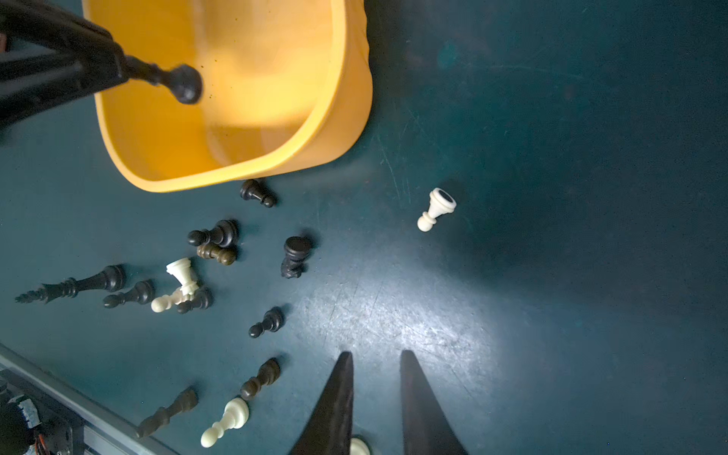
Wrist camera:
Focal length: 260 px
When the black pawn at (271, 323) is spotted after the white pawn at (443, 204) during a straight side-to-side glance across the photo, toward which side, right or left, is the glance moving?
left
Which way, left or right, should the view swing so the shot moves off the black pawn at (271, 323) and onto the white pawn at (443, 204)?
right
